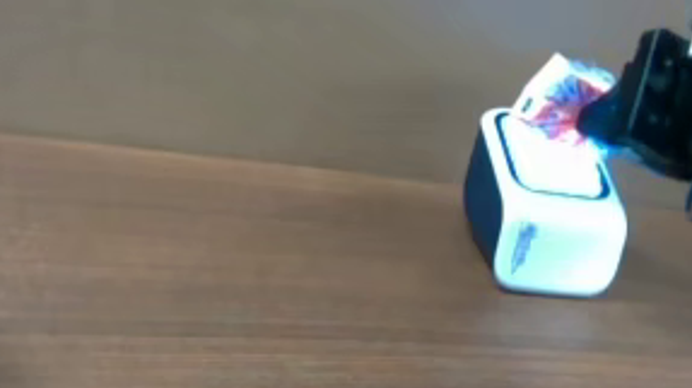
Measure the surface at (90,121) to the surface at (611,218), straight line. Just about 15.3 inches.
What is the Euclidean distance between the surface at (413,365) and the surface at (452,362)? Straight line: 1.0 inches.
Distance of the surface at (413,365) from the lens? Around 16.8 inches.
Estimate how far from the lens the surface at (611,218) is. 20.1 inches.
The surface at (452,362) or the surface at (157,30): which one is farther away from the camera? The surface at (157,30) is deeper.
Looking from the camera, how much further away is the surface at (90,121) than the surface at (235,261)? I'd say 4.6 inches.
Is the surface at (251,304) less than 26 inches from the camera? Yes
